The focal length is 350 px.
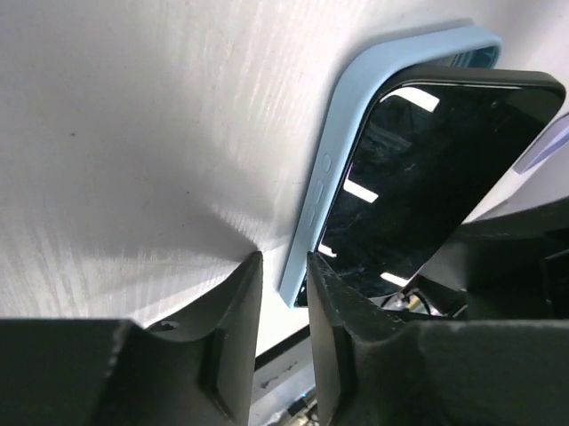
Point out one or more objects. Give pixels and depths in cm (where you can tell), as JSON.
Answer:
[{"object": "light-blue phone case", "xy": [347, 124], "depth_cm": 10.1}, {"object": "black phone", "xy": [418, 177]}]

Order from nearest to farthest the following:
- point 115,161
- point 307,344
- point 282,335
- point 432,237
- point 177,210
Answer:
point 115,161, point 177,210, point 432,237, point 282,335, point 307,344

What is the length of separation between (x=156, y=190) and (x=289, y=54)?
1.69 inches

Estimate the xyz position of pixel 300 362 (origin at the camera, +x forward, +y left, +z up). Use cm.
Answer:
(38.1, -1.5, -15.8)

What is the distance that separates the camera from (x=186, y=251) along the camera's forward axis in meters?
0.104

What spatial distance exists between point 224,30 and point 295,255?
4.31 inches

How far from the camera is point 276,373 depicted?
1.172 ft

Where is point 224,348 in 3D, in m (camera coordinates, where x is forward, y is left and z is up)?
(0.069, 0.012, -0.026)

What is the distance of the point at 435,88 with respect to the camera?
0.316 ft

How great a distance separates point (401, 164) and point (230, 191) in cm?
5.9

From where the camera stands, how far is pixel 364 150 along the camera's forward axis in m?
0.111

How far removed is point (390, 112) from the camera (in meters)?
0.100

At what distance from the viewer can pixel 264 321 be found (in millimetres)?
220

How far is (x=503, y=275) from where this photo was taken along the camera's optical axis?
0.192m

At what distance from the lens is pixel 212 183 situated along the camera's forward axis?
0.090 meters

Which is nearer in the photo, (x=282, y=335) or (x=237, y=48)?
(x=237, y=48)

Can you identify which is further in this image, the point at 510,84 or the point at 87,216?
the point at 510,84
